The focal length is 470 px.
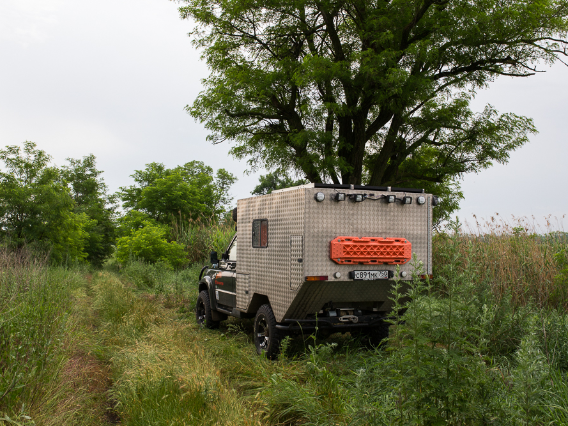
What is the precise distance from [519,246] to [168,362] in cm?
727

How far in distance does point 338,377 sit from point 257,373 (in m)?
0.99

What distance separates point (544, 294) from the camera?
819cm

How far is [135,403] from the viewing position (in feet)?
15.7

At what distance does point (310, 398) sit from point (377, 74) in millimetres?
14683

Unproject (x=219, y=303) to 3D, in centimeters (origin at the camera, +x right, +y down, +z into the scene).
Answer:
(-127, 178, 929)

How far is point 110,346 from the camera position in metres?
7.51

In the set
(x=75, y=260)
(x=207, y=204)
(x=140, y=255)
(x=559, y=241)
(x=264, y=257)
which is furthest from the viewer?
(x=207, y=204)

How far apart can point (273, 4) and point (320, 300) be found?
16.8 meters

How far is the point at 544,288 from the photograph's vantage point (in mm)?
8532

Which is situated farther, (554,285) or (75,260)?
(75,260)

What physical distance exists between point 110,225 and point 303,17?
91.3ft

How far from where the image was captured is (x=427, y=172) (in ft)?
72.5

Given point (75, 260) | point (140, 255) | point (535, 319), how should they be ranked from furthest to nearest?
point (75, 260) > point (140, 255) > point (535, 319)

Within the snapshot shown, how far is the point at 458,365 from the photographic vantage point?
3164mm

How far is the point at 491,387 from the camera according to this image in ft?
10.6

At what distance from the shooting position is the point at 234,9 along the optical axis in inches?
785

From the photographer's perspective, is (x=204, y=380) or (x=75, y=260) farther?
(x=75, y=260)

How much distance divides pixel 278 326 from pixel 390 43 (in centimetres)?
1553

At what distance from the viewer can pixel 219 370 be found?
222 inches

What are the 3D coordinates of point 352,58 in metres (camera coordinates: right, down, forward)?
(2.49, -5.62, 17.20)

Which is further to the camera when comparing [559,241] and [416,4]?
[416,4]

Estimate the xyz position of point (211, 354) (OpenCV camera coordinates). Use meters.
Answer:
(-1.04, 2.02, 6.72)
